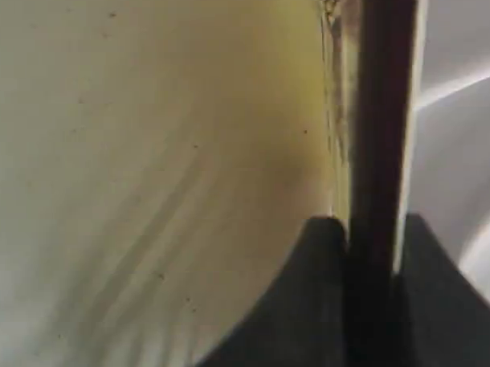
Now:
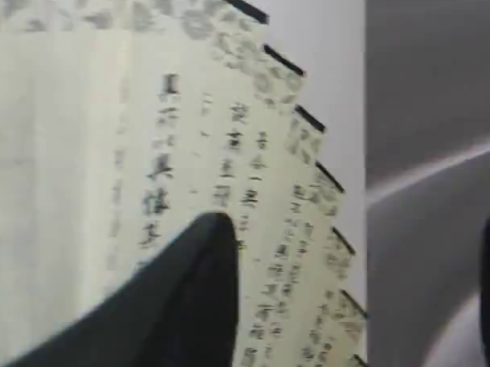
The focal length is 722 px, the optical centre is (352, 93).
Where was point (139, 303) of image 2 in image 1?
on the gripper
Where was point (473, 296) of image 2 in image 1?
out of view
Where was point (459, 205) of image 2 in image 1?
out of view
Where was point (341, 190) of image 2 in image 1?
hidden
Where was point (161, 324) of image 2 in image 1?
on the gripper
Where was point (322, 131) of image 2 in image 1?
hidden
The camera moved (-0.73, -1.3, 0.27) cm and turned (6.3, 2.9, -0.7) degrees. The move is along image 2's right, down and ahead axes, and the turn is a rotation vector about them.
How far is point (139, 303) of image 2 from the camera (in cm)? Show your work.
In image 1: it moves with the camera, so can't triangulate
Estimated depth ≈ 8.6 cm
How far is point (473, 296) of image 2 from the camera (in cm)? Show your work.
In image 1: out of view, so can't triangulate
Estimated depth ≈ 164.1 cm
